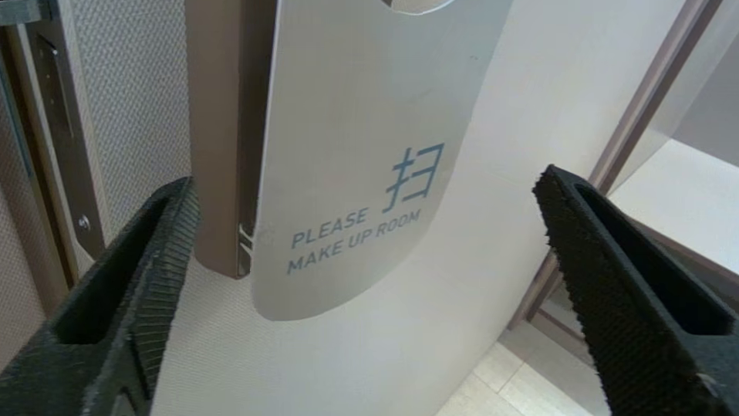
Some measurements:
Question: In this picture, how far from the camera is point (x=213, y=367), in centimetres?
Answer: 31.1 centimetres

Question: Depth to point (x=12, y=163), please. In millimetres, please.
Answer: 157 millimetres

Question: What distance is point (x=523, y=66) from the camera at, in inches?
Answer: 16.9 inches

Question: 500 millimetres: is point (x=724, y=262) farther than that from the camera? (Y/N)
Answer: Y

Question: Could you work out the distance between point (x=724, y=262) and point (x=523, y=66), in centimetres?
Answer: 77.6 centimetres

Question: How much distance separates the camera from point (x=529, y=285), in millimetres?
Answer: 1138 millimetres

